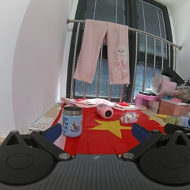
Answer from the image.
Does the pink cup @ x=105, y=111 stretch wider than 0.2 meters? (Y/N) N.
narrower than 0.2 meters, the blue cartoon cup @ x=72, y=121? (Y/N) Y.
Do you think the pink cup @ x=105, y=111 or the sticker sheet @ x=41, y=124 is closer to the camera? sticker sheet
At what distance from the camera does the red flag cloth @ x=105, y=138 appear? Answer in m. Number only. 0.435
